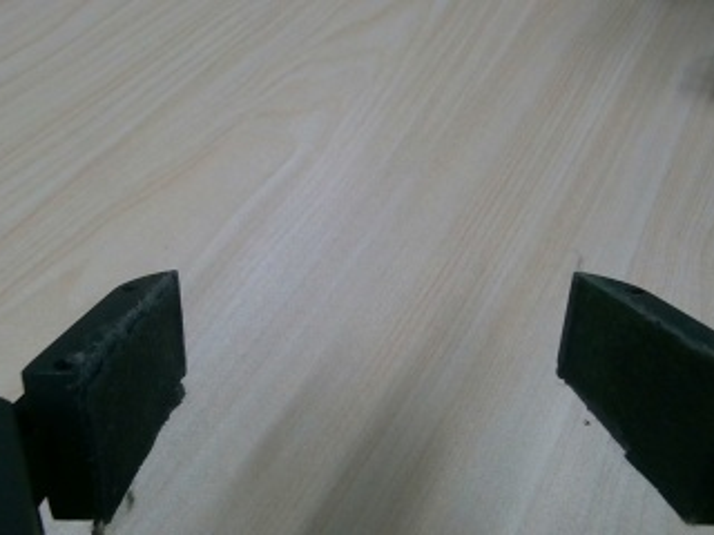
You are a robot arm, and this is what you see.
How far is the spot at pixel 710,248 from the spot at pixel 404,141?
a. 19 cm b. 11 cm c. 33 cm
b

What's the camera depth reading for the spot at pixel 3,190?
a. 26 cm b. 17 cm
b

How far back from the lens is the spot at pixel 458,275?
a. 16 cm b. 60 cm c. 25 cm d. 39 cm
a

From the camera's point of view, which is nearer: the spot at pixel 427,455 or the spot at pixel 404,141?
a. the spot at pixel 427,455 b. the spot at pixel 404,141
a

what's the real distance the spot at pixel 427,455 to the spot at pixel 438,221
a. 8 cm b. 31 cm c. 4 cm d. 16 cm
a

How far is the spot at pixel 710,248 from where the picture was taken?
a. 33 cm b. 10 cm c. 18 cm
c

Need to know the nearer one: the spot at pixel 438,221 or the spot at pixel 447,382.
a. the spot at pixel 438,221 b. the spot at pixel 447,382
b

